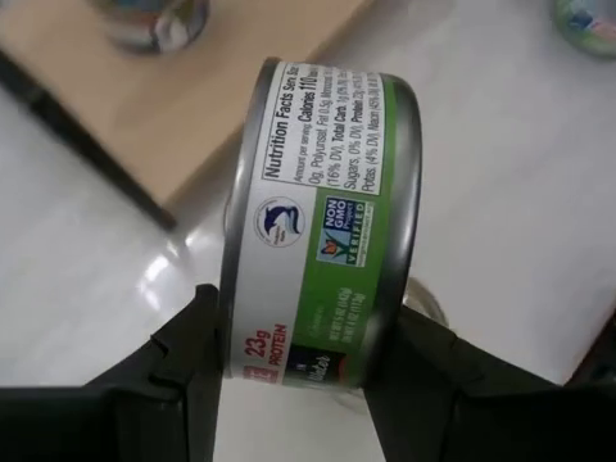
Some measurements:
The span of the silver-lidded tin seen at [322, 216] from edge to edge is 35mm.
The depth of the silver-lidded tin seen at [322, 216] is 77mm.
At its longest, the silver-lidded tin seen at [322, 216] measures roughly 70mm.
